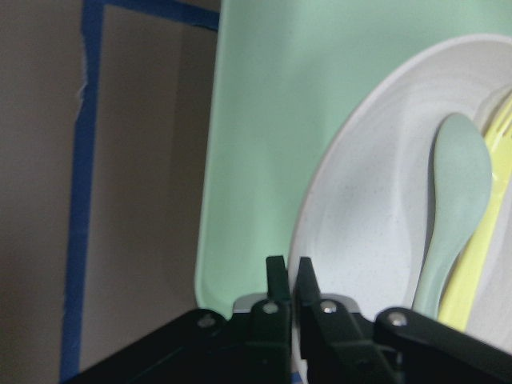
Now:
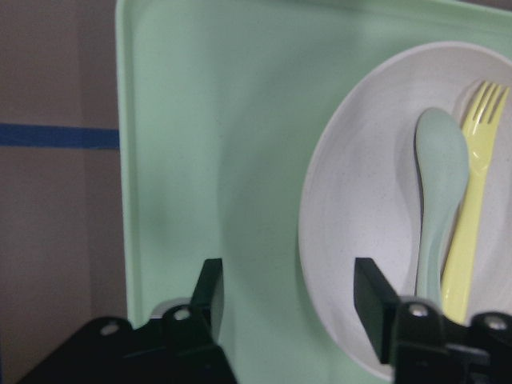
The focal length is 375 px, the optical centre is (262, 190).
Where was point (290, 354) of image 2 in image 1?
hidden
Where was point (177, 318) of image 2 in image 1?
on the gripper
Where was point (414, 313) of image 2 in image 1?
on the gripper
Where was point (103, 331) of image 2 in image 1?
on the gripper
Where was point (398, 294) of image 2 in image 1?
on the gripper
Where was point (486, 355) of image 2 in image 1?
on the gripper
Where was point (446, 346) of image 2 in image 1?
on the gripper
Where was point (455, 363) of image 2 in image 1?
on the gripper
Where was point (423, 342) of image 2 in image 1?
on the gripper
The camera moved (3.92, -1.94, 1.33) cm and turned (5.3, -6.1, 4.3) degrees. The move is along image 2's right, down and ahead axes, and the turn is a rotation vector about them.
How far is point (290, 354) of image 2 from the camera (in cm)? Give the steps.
Same point in image 1: hidden, so can't triangulate
Estimated depth ≈ 20.7 cm
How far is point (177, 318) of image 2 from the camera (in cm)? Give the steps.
Same point in image 1: it moves with the camera, so can't triangulate
Estimated depth ≈ 11.0 cm
